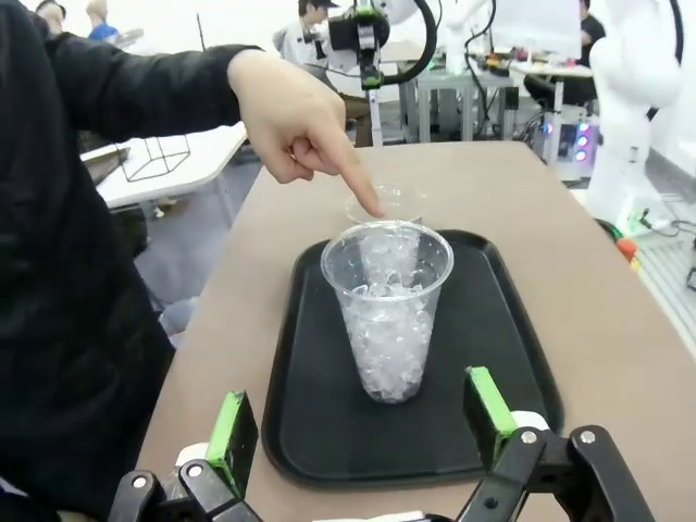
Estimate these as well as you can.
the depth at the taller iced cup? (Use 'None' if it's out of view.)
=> About 0.249 metres
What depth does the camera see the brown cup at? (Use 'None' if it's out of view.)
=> None
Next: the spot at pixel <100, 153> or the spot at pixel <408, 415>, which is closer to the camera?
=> The spot at pixel <408, 415>
